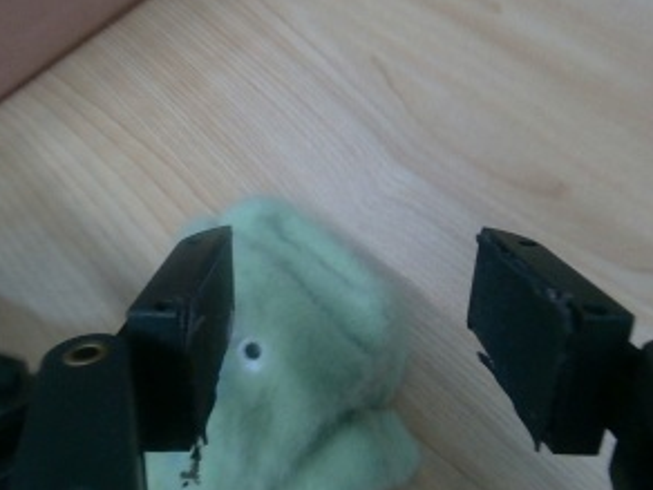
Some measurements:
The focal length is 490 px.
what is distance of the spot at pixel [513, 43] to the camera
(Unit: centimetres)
approximately 21.4 cm
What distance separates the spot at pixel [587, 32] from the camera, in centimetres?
approximately 21.2 cm
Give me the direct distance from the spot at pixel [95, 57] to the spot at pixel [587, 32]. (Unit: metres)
approximately 0.226 m
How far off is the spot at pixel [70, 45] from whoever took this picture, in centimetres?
approximately 23.1 cm
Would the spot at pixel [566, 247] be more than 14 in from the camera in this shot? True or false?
false
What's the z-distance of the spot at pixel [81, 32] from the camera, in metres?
approximately 0.231 m
